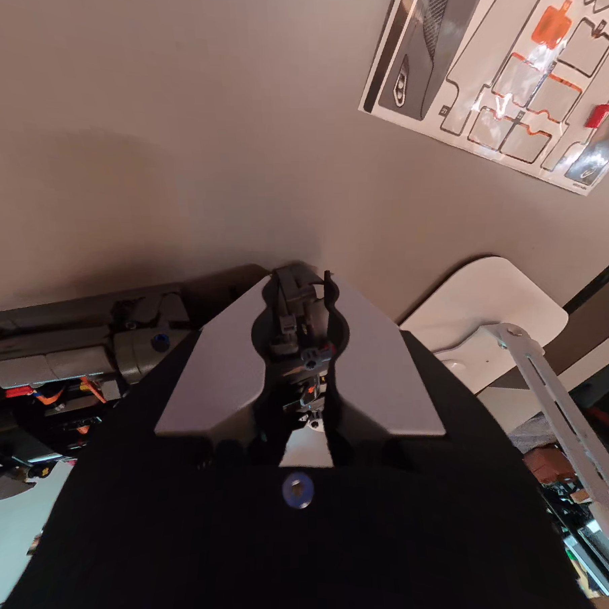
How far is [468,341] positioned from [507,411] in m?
0.221

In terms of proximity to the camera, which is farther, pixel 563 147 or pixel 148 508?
pixel 563 147

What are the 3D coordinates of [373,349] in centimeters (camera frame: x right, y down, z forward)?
(2.2, 1.4, 8.7)

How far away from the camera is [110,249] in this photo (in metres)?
0.132

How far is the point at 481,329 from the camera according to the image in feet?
0.736

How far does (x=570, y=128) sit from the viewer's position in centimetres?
14.2

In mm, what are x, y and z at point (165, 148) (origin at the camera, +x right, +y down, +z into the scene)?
(-58, -65, 112)

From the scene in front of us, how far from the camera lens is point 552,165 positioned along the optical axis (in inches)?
6.01

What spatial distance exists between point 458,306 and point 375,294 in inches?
2.76

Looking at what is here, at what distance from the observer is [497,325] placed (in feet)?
0.726

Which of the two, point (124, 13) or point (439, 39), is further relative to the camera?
point (439, 39)

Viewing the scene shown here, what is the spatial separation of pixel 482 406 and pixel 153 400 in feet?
0.274

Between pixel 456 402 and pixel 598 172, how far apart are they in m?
0.192

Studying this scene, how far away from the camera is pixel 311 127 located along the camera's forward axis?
11.8 centimetres

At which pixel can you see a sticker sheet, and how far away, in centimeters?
(502, 84), 12.3 centimeters

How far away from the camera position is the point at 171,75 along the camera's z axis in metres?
0.098

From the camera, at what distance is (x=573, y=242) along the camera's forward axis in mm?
195

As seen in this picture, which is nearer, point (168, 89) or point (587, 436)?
point (168, 89)
